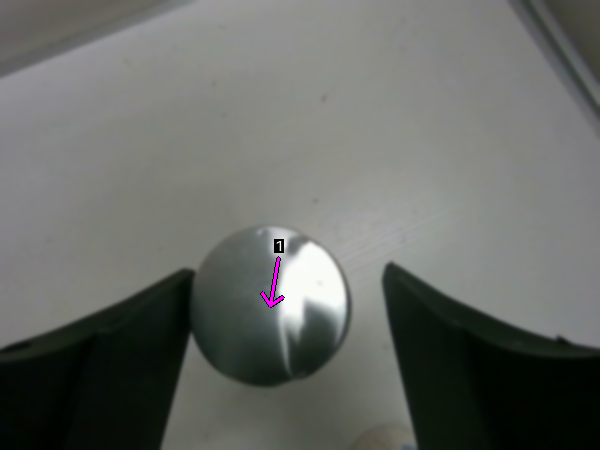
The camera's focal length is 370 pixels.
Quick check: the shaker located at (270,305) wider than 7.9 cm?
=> no
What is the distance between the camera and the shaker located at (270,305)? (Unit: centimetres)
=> 12.8
